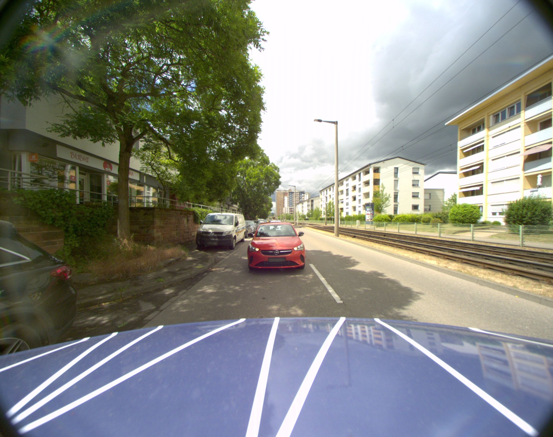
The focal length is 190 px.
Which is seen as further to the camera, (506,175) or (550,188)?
(506,175)

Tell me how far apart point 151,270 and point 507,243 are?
16904mm

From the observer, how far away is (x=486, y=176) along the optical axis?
22.9 meters

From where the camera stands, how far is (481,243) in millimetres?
12046

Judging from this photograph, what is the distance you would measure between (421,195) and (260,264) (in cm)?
5018

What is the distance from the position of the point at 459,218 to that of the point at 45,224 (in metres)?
29.9

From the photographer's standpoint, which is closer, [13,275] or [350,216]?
[13,275]

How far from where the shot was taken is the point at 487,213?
75.2ft

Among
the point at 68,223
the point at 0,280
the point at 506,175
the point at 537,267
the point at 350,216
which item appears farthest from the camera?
the point at 350,216

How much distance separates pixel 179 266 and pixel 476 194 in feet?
116

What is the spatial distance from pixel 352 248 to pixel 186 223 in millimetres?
9053

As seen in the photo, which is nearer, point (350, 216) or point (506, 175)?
point (506, 175)

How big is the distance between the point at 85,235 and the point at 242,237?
25.0ft

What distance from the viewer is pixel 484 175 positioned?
23.1 metres

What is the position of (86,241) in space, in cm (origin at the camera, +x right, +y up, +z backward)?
(-580, -63, -591)

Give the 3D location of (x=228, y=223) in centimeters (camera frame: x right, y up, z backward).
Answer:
(-291, -15, -1149)

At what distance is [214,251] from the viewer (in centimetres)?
1011

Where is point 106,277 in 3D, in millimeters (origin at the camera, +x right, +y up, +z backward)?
(-3934, -1311, -4461)

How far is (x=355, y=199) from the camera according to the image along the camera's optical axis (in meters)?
56.1

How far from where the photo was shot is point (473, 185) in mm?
24556

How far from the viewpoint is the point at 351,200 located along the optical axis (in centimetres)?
5311

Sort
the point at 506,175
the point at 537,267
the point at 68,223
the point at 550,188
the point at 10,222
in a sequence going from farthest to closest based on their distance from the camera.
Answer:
1. the point at 506,175
2. the point at 550,188
3. the point at 537,267
4. the point at 68,223
5. the point at 10,222

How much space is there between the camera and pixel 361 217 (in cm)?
4068
